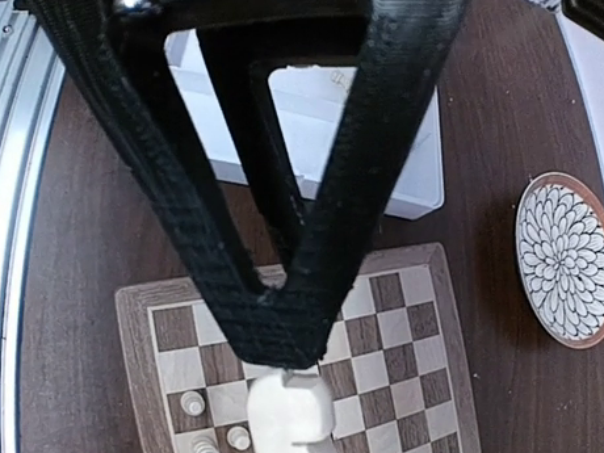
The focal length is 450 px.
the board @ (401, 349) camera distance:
14in.
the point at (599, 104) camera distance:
24in.
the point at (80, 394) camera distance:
12in.
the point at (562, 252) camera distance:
19in.
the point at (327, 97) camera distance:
17in.
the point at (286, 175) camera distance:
4in.
